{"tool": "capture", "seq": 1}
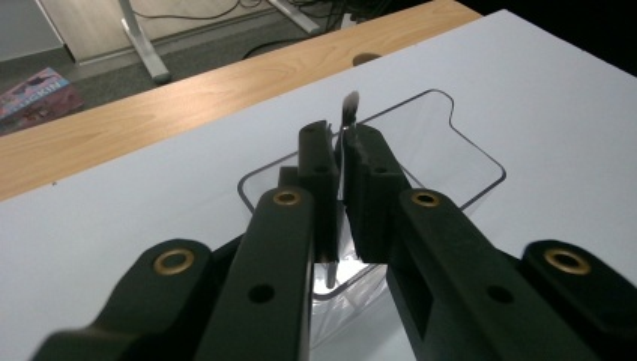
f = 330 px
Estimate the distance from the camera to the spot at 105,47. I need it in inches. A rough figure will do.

about 56 inches

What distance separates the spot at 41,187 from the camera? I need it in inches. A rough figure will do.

about 9 inches

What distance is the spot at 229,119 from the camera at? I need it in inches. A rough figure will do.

about 12 inches

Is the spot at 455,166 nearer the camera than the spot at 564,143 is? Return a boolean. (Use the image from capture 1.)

true

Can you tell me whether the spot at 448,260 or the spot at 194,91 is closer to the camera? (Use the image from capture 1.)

the spot at 448,260

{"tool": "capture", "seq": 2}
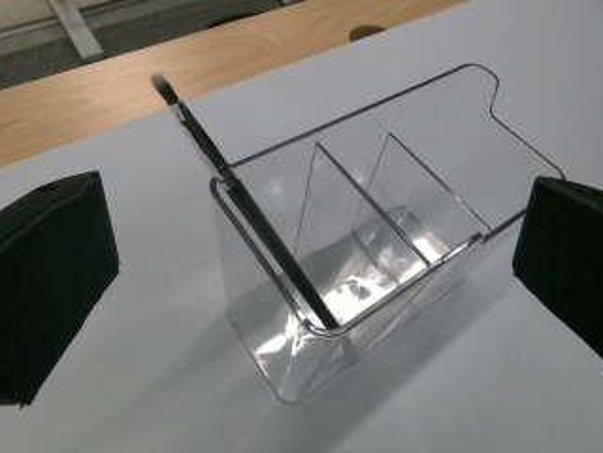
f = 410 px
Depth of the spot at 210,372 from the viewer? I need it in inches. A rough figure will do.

about 7 inches

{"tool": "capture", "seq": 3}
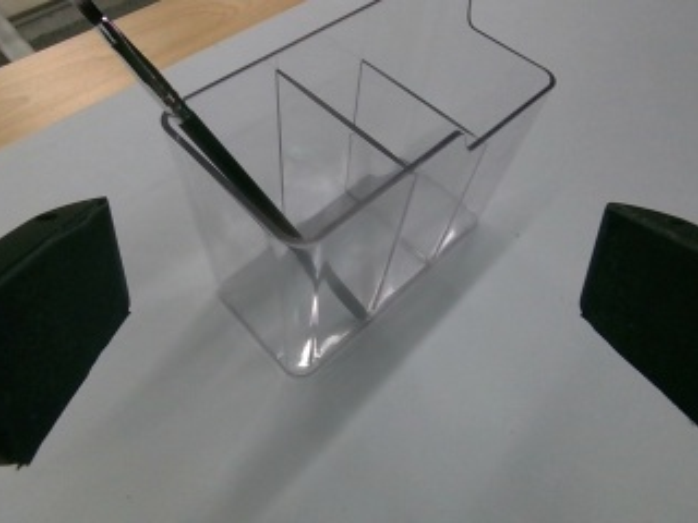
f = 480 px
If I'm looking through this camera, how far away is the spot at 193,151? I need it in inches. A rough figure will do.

about 5 inches

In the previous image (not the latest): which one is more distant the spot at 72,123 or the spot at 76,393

the spot at 72,123

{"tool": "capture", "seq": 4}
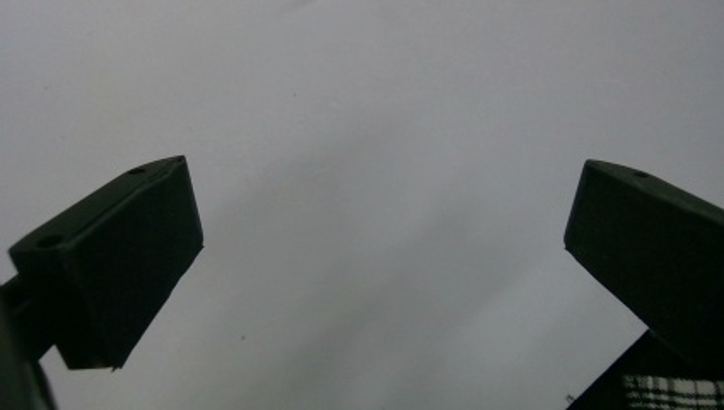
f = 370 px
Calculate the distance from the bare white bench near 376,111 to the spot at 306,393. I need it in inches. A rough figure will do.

about 6 inches

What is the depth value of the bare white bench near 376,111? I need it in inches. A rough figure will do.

about 8 inches

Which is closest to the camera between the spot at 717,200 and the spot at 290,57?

the spot at 717,200

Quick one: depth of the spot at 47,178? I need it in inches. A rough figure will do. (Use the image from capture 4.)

about 8 inches

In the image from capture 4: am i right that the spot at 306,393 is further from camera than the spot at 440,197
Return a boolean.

false

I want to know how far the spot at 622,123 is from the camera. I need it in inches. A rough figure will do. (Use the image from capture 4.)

about 8 inches

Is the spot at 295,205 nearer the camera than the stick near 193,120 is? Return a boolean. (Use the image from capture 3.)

false

